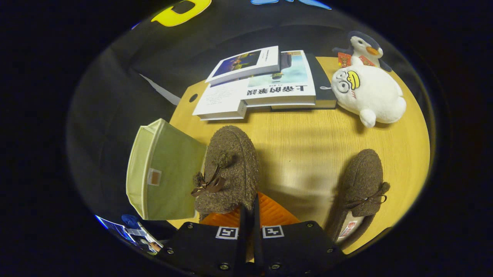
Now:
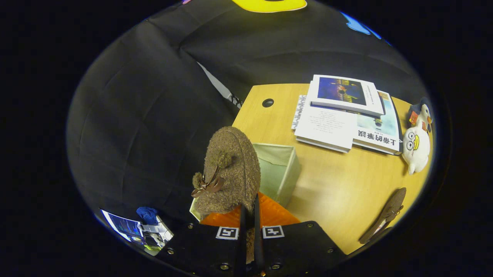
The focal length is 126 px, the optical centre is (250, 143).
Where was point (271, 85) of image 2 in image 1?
[199, 83]
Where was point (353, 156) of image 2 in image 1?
[259, 122]
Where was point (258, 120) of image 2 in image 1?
[184, 114]
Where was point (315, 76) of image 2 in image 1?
[220, 61]
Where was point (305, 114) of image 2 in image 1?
[204, 95]
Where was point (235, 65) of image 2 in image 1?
[170, 73]
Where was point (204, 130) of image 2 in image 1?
hidden
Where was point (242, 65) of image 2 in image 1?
[174, 71]
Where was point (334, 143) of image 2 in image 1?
[221, 111]
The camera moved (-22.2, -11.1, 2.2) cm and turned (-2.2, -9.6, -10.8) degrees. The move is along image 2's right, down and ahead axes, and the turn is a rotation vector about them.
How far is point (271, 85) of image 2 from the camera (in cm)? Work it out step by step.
Same point in image 1: (199, 83)
Lens distortion: too large to triangulate
Depth by eye ≈ 59.9 cm
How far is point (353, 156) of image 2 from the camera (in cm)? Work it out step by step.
Same point in image 1: (259, 122)
Lens distortion: too large to triangulate
Depth by eye ≈ 28.9 cm
